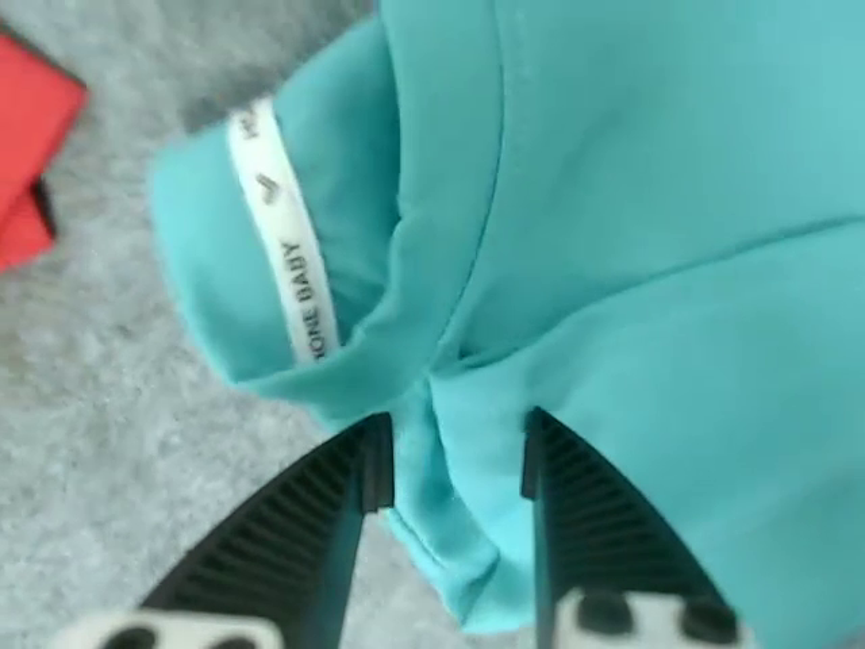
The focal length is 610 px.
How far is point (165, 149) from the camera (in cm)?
14.4
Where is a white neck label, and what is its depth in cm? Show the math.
Position in the image: (292, 258)
Edge pixels: (261, 238), (312, 222)
Apparent size = √((312 - 261)² + (238 - 222)²) = 53 px
Actual size ≈ 1.1 cm
Depth = focal length · actual size / apparent size = 610 · 1.1 / 53 = 12.7 cm
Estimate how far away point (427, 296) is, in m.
0.121
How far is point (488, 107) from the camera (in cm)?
11.2
